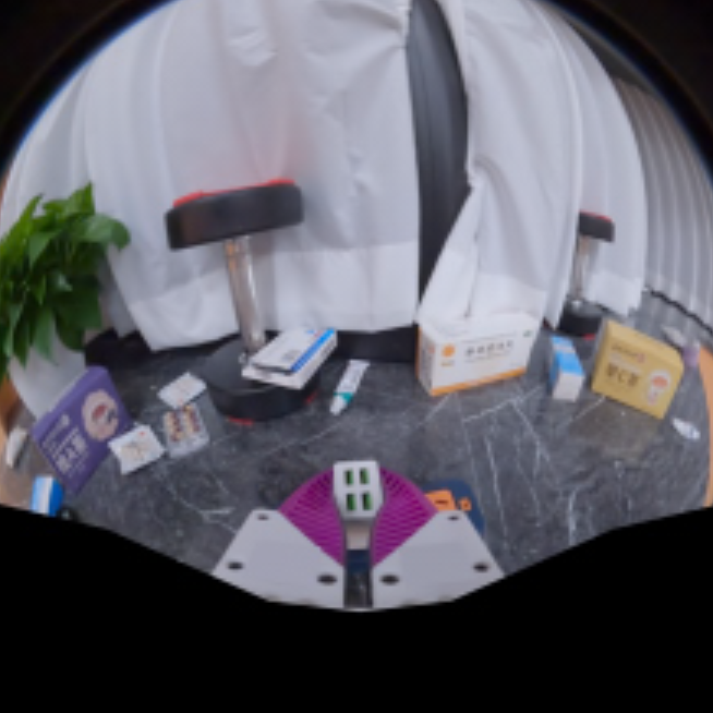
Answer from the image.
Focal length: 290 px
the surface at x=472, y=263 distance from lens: 35.5 centimetres.
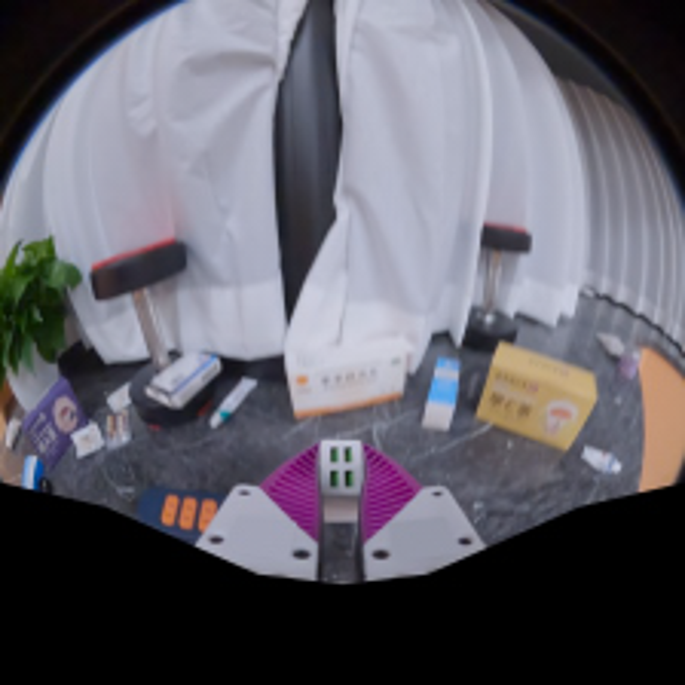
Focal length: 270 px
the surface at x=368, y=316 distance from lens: 40.1 centimetres.
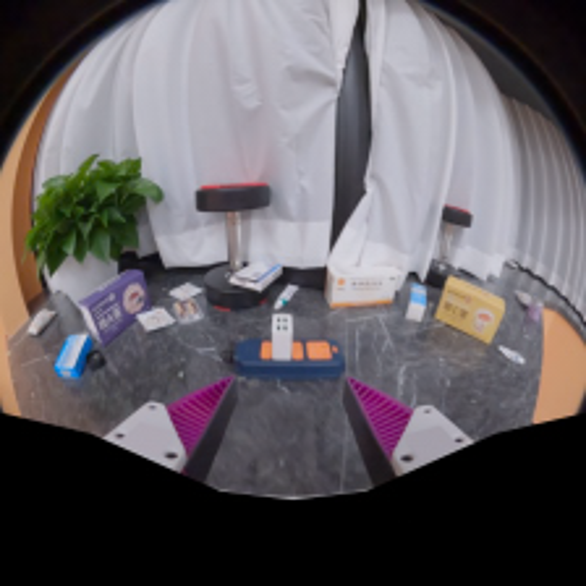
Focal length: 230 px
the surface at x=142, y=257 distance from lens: 67.4 centimetres.
